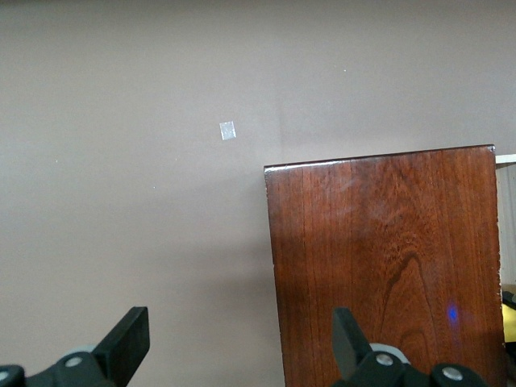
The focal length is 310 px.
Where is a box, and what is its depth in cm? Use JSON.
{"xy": [387, 266], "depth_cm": 35.0}
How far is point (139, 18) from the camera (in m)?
0.536
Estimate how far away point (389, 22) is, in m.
0.532
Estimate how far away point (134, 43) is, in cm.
53.9
